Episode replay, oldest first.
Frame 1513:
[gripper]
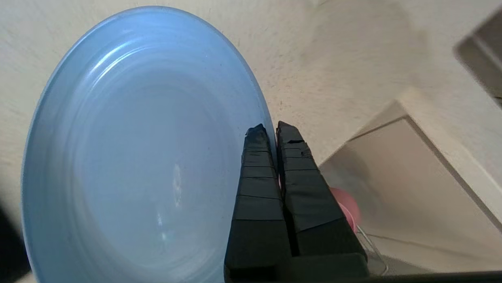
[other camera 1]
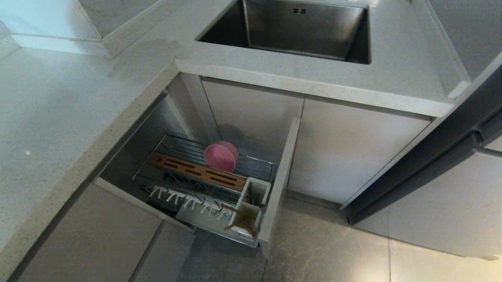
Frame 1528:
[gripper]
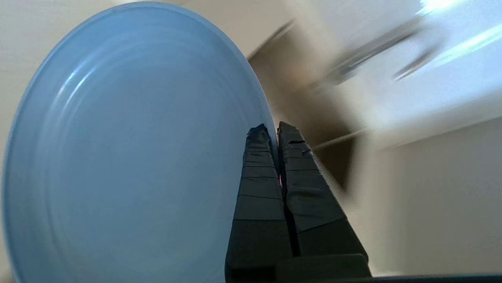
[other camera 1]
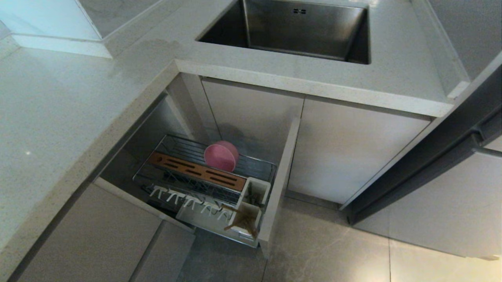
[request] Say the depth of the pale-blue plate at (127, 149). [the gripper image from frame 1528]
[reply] 0.168 meters
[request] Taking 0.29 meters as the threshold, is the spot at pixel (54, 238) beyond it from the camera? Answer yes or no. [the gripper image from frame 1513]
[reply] No
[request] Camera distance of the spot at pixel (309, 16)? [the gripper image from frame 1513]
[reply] 0.362 meters
